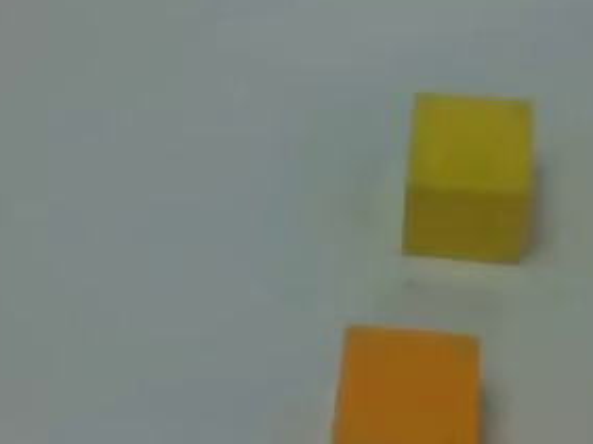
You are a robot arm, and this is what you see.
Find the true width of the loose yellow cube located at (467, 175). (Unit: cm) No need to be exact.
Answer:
4
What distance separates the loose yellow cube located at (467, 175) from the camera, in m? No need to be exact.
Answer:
0.41
